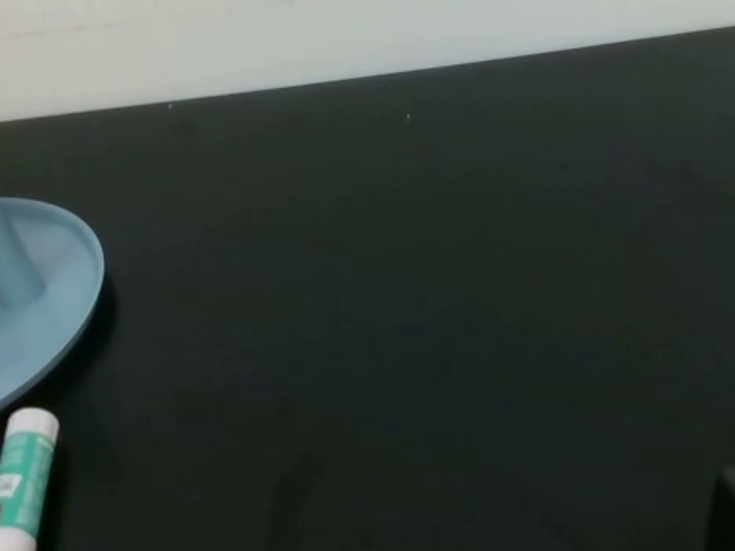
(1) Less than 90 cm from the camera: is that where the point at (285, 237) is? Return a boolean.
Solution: True
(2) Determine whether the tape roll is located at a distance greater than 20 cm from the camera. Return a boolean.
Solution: Not found
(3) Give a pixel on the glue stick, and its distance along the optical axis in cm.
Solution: (14, 504), 34.1 cm
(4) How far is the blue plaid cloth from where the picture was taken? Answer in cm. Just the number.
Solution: No blue plaid cloth in view
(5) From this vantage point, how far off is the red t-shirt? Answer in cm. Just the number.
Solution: Not visible
